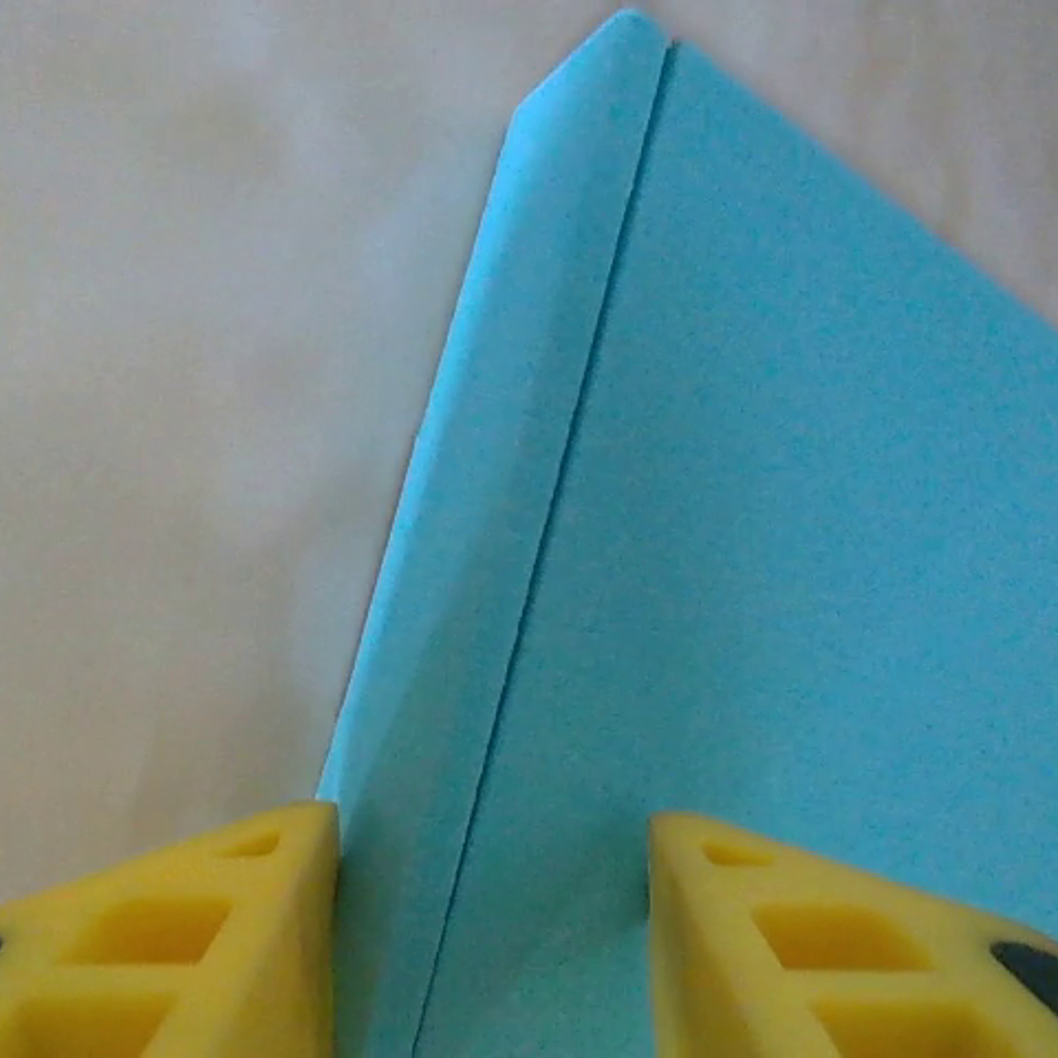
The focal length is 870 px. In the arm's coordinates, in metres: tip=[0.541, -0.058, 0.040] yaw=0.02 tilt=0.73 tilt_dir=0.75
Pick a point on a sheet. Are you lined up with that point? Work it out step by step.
Sheet: pixel (787, 554)
Going straight down, the gripper lands at: (493, 852)
Error right in the picture ≈ 0.035 m
Error up in the picture ≈ 0.032 m
Picture right, in the arm's axes = (cos(yaw), sin(yaw)) = (cos(0.02), sin(0.02)) = (1.000, 0.020)
Picture up, in the arm's axes = (-sin(yaw), cos(yaw)) = (-0.020, 1.000)
Move = error right × picture right + error up × picture up = 0.035 × (1.000, 0.020) + 0.032 × (-0.020, 1.000) = (0.034, 0.033) m
Goal = tip + move = (0.541, -0.058) + (0.034, 0.033) = (0.575, -0.025) m
Distance to move = √(0.034² + 0.033²) = 0.047 m
Lined up (within 0.02 m)? 0.047 ≥ 0.02, so no
